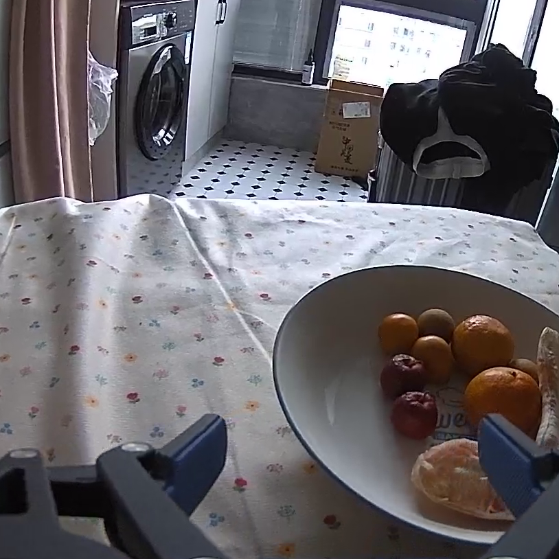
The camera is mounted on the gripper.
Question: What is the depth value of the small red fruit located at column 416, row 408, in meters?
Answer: 0.266 m.

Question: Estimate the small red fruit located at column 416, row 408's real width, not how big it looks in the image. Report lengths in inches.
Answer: 1.0 in.

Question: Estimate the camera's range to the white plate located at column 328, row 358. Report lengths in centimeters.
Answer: 29.0 cm.

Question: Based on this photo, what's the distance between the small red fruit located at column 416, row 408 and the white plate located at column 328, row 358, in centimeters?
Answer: 5.8 cm.

